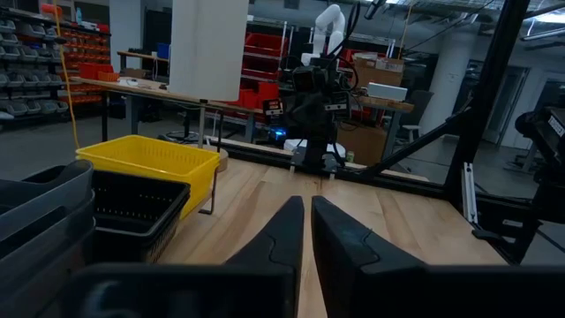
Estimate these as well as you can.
Between point (442, 253) and point (441, 58), the one more in the foreground is point (442, 253).
Between point (116, 174) and point (18, 54), the one more in the foreground is point (116, 174).
Between point (289, 41) and point (154, 38), the one more in the foreground is point (289, 41).
